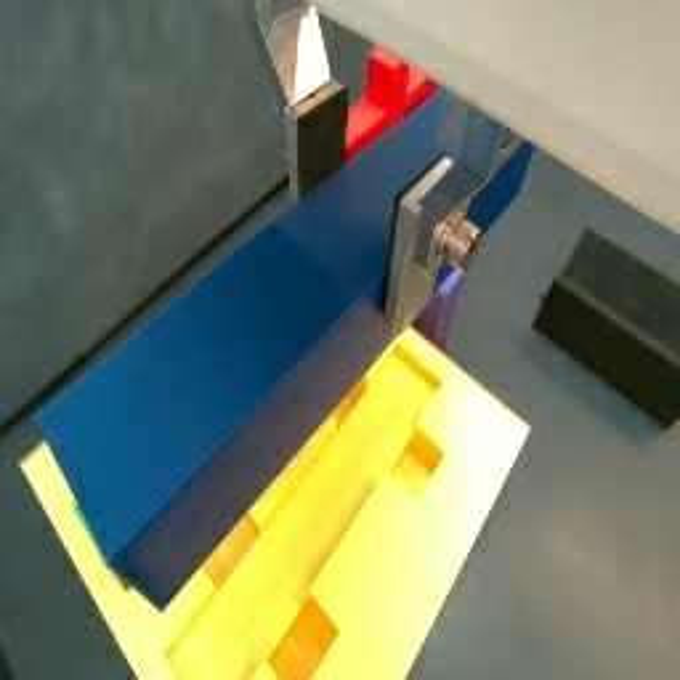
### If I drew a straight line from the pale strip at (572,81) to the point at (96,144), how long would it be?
It's about 38.9cm.

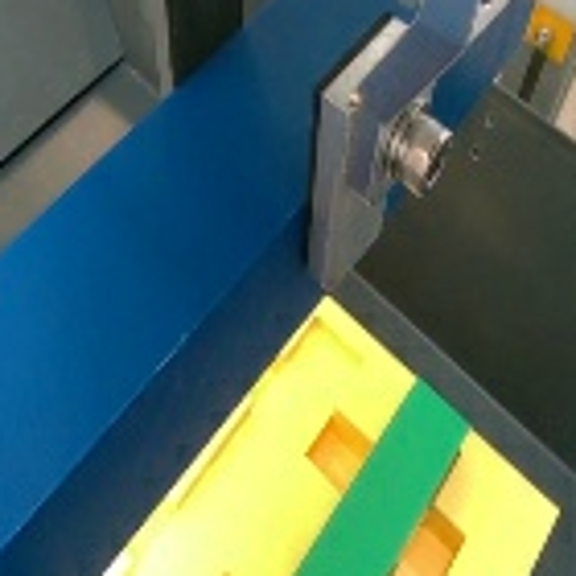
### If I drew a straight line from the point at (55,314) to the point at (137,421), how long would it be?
It's about 2.2cm.

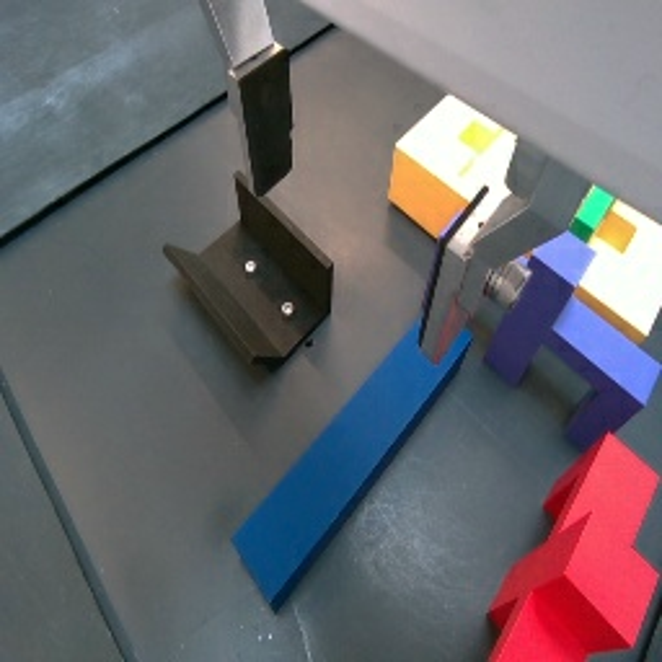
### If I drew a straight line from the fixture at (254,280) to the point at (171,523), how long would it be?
It's about 16.4cm.

